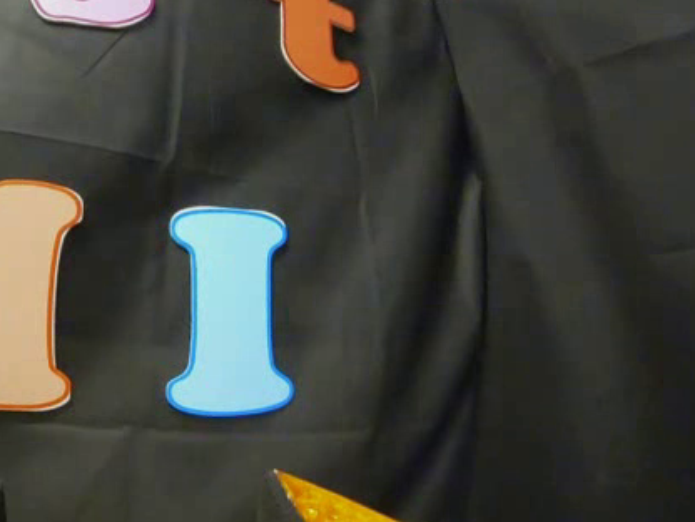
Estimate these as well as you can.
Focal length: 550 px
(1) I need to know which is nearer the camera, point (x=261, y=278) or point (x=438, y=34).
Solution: Point (x=261, y=278).
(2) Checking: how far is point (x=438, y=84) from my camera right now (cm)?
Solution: 111.9 cm.
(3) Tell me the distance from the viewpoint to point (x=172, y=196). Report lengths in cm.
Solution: 64.5 cm.
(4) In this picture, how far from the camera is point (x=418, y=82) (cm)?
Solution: 107.2 cm.
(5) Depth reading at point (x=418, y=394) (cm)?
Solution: 86.9 cm.
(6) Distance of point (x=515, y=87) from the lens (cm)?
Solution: 108.7 cm.
